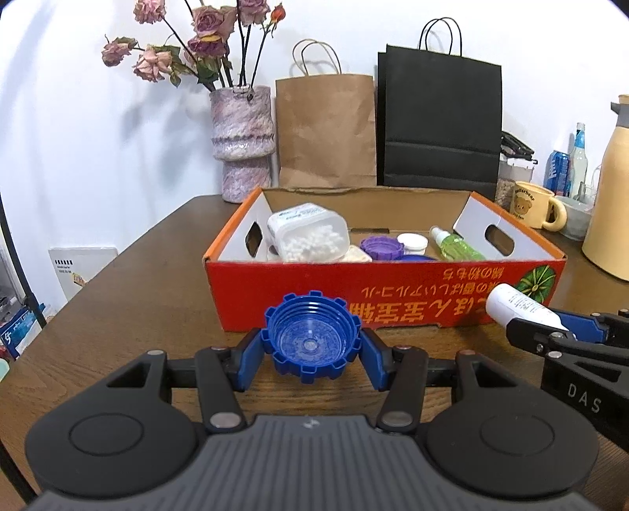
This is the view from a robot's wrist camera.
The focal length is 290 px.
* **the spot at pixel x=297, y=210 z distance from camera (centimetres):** 31
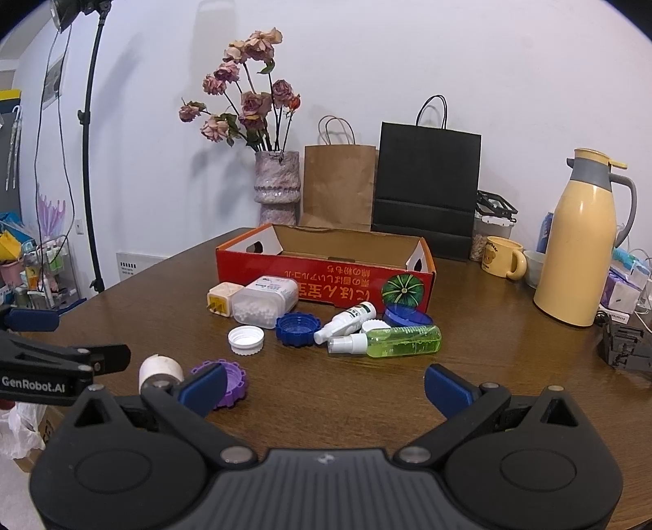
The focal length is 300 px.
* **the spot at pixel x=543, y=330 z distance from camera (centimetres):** 40
